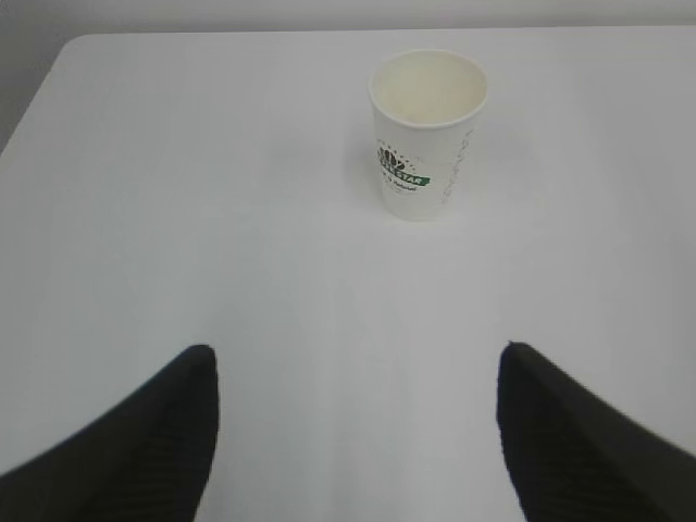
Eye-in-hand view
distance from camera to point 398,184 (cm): 41.4
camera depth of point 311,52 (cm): 59.6
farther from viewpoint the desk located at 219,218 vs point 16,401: desk located at 219,218
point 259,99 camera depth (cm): 54.7
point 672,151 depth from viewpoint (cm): 48.8
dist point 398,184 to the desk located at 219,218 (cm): 15.4
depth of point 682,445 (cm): 32.8
